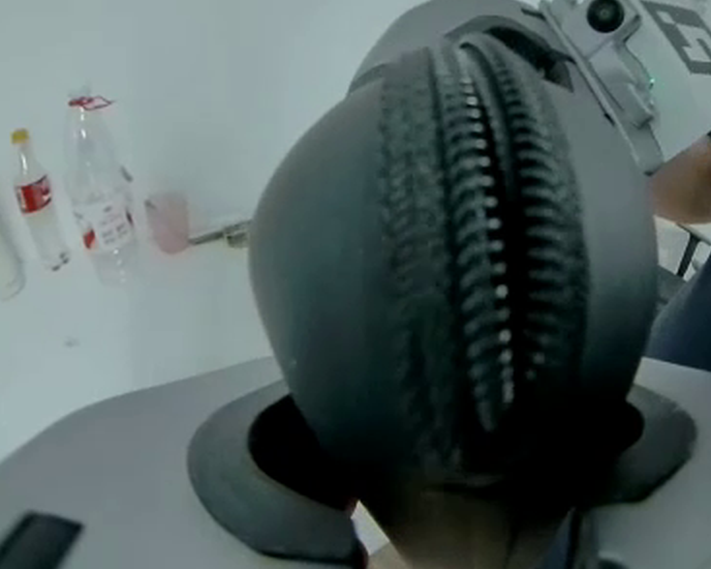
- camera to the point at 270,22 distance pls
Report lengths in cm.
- In this image, the depth of the point at 270,22 is roughly 40.4cm.
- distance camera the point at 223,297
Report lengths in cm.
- The camera sees the point at 223,297 at a depth of 51.0cm.
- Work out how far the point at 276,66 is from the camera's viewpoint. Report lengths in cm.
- The point at 276,66 appears at a camera distance of 46.7cm.
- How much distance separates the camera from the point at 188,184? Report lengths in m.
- The distance from the camera to the point at 188,184 is 0.542m.
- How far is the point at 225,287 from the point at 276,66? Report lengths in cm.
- The straight-line distance between the point at 225,287 and the point at 276,66 is 41.0cm.
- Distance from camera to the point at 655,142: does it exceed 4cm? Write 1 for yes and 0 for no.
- 1
